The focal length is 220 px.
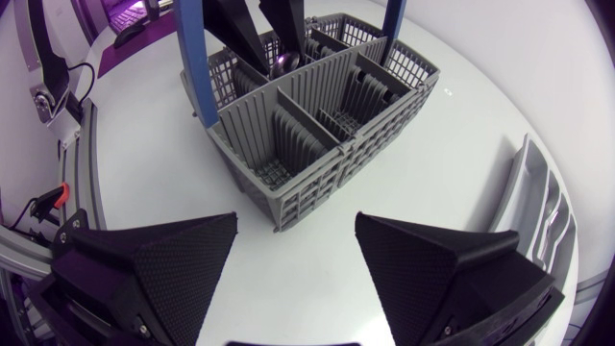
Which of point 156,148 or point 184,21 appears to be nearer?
point 184,21

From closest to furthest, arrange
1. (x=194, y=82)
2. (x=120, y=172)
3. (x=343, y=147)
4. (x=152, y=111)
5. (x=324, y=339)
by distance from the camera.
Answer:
(x=194, y=82), (x=343, y=147), (x=324, y=339), (x=120, y=172), (x=152, y=111)

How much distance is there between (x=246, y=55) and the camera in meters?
0.14

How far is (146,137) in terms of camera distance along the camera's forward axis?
274mm

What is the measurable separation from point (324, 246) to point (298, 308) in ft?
0.23

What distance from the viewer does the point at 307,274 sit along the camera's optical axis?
0.644 feet

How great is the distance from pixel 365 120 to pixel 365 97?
2.9 centimetres

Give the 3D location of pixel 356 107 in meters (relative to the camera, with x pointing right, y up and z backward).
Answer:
(0.066, 0.062, -0.237)

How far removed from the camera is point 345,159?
0.14m

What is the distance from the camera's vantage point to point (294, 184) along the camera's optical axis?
11.6 cm

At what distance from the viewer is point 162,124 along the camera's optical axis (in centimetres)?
28.6

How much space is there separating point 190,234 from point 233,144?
0.387 feet

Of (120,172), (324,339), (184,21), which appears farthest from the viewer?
(120,172)

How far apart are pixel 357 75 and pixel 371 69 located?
0.02 metres

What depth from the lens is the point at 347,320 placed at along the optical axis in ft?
0.56

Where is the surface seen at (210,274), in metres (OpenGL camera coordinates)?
(-0.037, -0.047, -0.078)

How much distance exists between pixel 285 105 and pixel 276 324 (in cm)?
20.3

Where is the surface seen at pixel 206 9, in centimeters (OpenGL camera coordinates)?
(-6.3, 10.4, -11.2)

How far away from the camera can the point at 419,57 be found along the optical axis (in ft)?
0.64

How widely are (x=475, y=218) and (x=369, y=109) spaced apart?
0.22m

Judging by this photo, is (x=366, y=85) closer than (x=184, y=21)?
No

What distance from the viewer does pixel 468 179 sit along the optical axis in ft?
0.83

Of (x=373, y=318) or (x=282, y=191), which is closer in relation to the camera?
(x=282, y=191)
